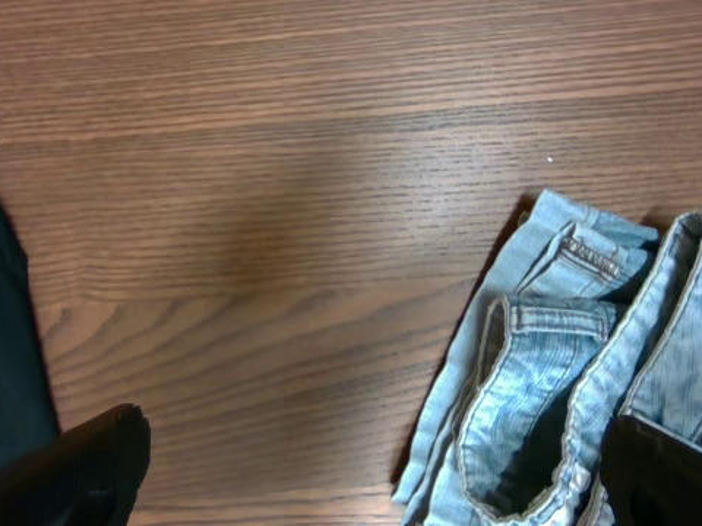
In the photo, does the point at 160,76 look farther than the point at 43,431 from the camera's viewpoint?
No

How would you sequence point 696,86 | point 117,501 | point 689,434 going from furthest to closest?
point 696,86 > point 689,434 > point 117,501

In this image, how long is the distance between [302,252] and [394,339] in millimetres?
71

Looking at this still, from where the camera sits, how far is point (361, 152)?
0.843 ft

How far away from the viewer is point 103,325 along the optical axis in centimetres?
27.4

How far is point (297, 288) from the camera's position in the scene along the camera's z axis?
0.267 metres

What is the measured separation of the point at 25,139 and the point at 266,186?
13.1 cm

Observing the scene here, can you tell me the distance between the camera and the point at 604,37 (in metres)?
0.244

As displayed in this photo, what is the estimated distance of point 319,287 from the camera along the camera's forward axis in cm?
26.7

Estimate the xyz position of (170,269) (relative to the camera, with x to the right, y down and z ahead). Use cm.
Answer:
(-9.9, 0.4, 26.9)

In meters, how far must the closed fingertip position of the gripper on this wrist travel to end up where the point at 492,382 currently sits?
0.134

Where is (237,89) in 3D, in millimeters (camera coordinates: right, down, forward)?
(-60, -92, 255)

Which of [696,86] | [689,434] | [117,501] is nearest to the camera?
[117,501]

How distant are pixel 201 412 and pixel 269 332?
0.206 feet

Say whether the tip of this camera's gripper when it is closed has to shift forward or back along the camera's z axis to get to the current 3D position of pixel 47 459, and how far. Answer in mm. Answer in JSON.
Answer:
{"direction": "back", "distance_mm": 23}

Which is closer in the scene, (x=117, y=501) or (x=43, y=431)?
(x=117, y=501)

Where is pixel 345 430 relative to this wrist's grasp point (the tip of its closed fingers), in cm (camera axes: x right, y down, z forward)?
(-0.8, 6.3, 18.2)

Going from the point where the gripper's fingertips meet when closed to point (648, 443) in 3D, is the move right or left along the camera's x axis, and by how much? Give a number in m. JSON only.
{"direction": "right", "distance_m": 0.046}

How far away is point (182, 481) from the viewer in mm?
284

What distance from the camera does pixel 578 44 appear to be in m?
0.245

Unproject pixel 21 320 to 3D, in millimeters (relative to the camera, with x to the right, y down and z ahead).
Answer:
(-181, 32, 270)

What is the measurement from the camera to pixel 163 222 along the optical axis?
266mm

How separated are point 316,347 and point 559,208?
0.497 feet

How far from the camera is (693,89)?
0.245 metres

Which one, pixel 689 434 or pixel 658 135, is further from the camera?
pixel 658 135

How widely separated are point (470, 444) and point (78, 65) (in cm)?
28.1
